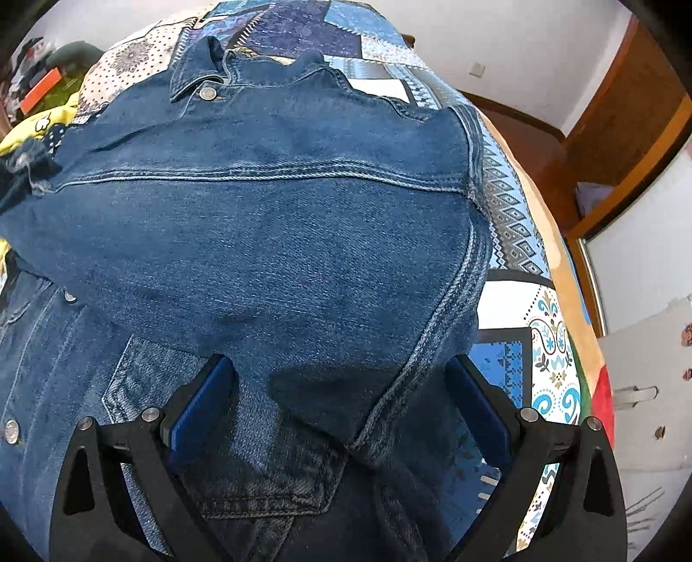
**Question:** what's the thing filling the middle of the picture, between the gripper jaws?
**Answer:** a blue denim jacket

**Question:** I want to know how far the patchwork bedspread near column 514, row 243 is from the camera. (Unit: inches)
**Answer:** 5.5

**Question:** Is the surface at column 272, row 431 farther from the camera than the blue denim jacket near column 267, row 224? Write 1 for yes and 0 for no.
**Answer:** 0

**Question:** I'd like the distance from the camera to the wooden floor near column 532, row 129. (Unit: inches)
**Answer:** 46.0

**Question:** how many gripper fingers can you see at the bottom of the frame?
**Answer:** There are two gripper fingers.

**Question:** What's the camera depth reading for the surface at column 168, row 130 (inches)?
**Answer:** 6.4

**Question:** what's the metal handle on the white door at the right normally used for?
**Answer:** It's used to open and close the door.

